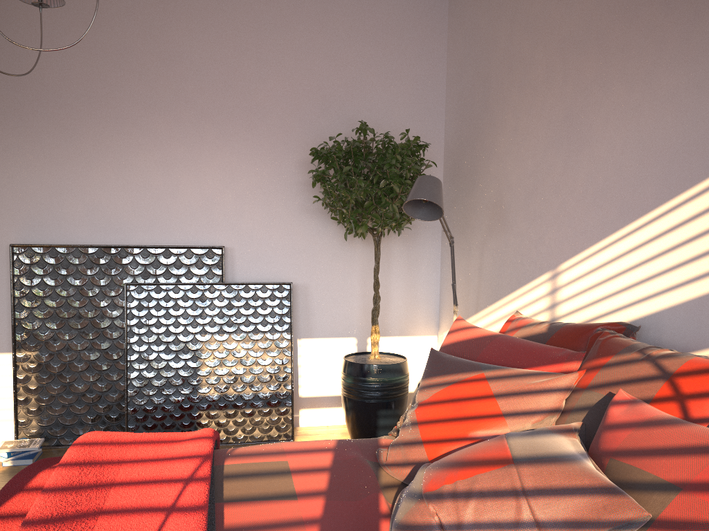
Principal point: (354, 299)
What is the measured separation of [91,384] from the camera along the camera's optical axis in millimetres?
3780

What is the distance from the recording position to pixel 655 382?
175cm

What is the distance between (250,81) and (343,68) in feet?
2.01

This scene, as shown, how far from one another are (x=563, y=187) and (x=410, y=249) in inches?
62.9

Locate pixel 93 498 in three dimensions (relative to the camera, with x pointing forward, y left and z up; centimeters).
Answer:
(170, 72, -55)

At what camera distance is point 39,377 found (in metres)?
3.72

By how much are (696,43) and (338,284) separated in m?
2.61

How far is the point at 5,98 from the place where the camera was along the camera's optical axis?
363cm

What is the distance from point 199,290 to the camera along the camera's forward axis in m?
3.83

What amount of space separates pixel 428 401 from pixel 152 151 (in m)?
2.61

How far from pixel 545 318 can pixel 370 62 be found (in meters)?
2.17

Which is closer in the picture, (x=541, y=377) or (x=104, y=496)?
(x=104, y=496)

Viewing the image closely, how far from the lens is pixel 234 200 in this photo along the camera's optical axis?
398 centimetres

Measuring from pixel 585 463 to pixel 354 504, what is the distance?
0.74 meters

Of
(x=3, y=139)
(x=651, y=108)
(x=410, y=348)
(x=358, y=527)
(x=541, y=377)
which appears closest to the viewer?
(x=358, y=527)

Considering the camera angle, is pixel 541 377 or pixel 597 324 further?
pixel 597 324

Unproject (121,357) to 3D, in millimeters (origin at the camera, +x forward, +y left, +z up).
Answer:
(3815, 1450, -365)

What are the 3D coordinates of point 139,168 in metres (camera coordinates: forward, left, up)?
(3.83, 1.34, 0.82)

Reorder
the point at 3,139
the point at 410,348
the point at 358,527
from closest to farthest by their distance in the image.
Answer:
the point at 358,527 → the point at 3,139 → the point at 410,348

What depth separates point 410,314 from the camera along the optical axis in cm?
432

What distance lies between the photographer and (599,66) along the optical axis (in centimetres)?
252

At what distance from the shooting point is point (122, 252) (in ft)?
12.4

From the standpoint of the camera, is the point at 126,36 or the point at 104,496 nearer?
the point at 104,496
